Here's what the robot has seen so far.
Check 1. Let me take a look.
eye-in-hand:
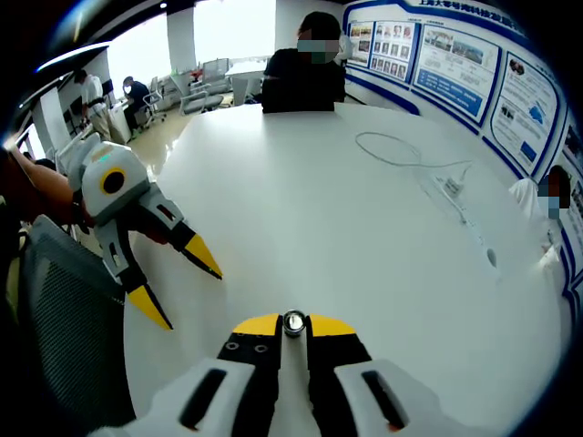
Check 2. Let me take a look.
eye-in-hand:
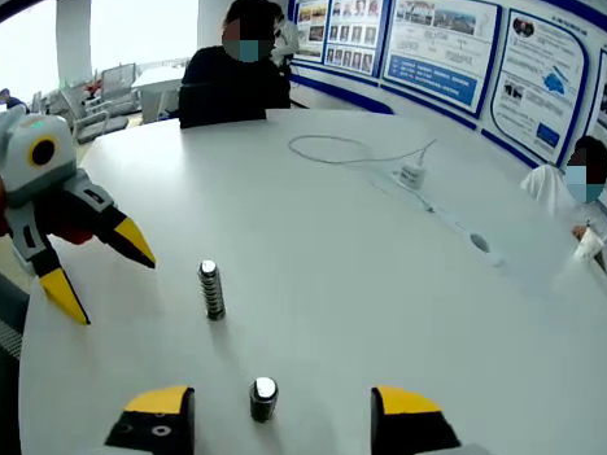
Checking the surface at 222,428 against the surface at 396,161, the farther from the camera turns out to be the surface at 396,161.
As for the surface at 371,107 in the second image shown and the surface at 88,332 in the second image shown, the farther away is the surface at 371,107 in the second image shown.
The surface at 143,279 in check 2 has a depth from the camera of 229 mm.
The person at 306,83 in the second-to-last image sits 445 mm from the camera.
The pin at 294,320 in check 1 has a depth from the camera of 122 mm.
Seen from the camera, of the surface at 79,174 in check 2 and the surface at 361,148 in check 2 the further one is the surface at 361,148 in check 2.
